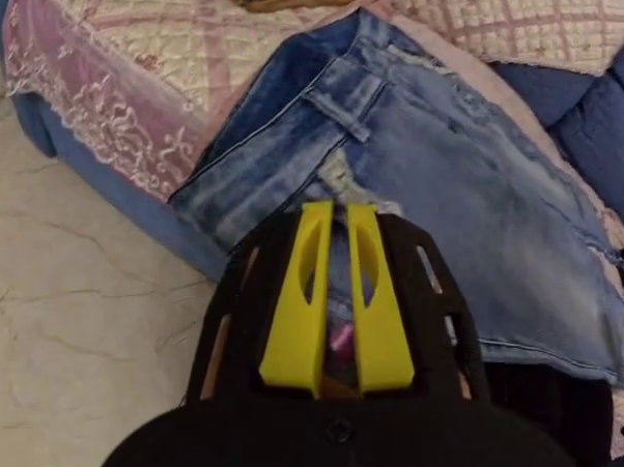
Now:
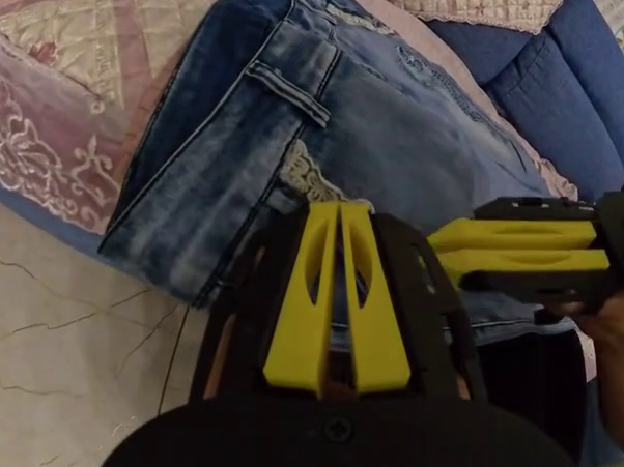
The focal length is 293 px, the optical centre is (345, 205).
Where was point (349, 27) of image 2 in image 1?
[407, 65]
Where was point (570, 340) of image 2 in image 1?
[600, 389]
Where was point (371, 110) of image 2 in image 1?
[407, 132]
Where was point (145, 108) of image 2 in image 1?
[223, 112]
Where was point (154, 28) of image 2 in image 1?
[236, 55]
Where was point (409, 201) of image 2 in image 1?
[434, 214]
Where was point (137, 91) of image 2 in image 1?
[219, 100]
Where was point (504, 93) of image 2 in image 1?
[568, 137]
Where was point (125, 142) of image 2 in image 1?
[205, 135]
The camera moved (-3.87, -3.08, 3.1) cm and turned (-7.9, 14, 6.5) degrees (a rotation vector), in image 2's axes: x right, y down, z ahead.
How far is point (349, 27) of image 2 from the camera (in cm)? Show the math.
In image 1: (407, 65)
Lens distortion: too large to triangulate
Depth by eye ≈ 37.7 cm
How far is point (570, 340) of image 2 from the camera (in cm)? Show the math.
In image 1: (600, 389)
Lens distortion: too large to triangulate
Depth by eye ≈ 31.4 cm
